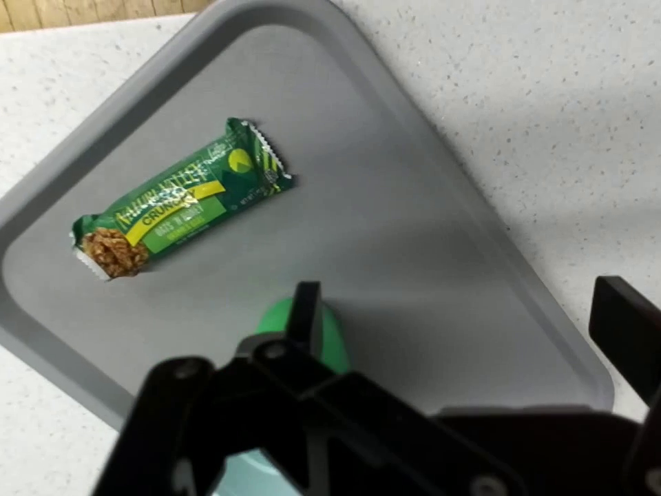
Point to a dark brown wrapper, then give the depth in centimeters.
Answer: I can't spot any dark brown wrapper.
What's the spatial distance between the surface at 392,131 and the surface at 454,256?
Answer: 9.6cm.
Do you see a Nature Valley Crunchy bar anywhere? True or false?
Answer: True.
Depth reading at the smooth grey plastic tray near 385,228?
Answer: 33.5cm.
